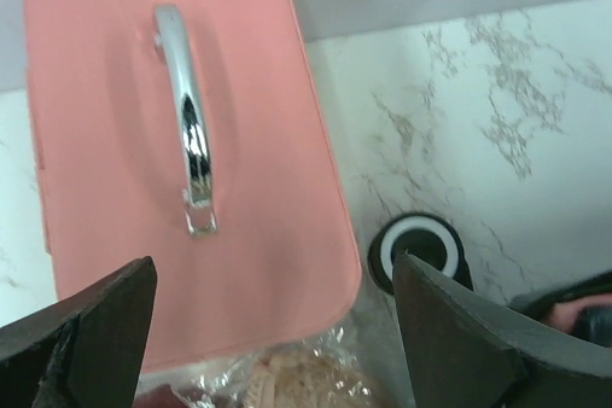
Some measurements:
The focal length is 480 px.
From the viewpoint of the camera, is the pink case @ <273, 279> to the right or left of the black wheel?
left
Destination is the pink case @ <273, 279>. Moving the black wheel there: closer to the camera or farther from the camera?
closer
